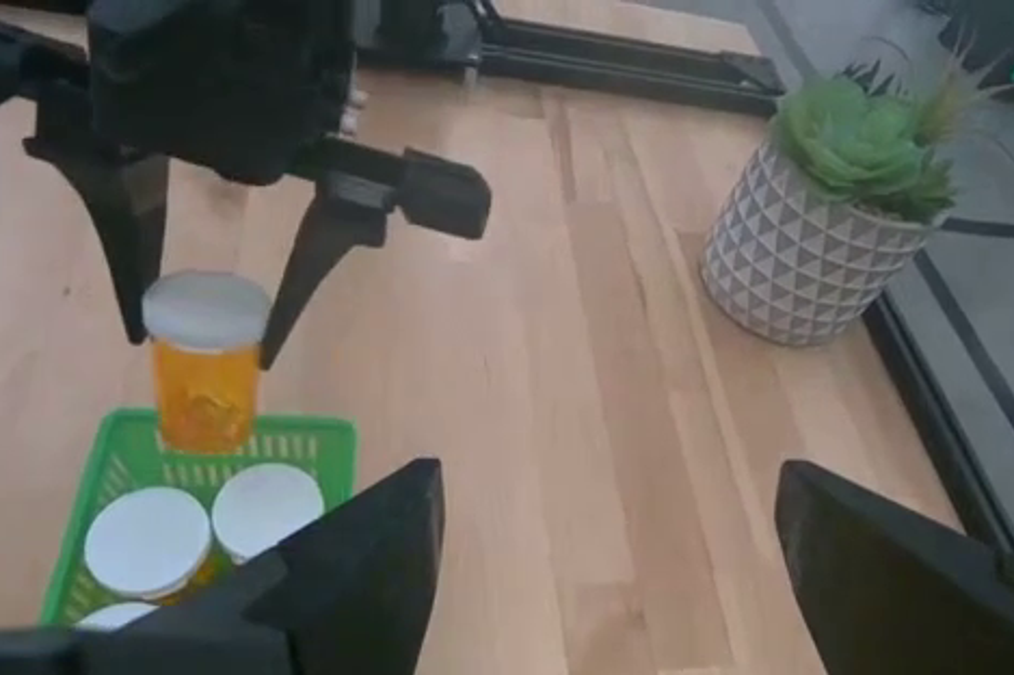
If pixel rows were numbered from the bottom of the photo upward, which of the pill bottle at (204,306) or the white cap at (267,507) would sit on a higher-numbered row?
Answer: the pill bottle
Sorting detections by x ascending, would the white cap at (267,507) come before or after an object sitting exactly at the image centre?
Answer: before
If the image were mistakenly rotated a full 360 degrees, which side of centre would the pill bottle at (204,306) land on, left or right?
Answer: left
